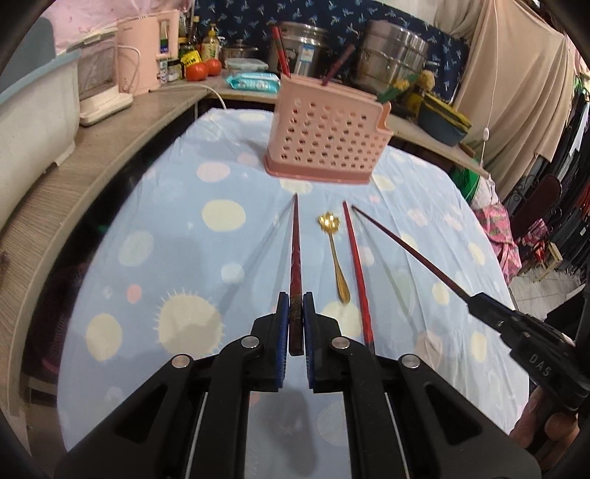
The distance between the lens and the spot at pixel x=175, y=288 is 18.9 cm.
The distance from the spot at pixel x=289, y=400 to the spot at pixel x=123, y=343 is 15.4 cm.
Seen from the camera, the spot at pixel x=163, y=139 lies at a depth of 34.4 cm.
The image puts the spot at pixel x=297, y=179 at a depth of 33.1 cm.
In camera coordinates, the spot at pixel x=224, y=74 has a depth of 67.0 cm.
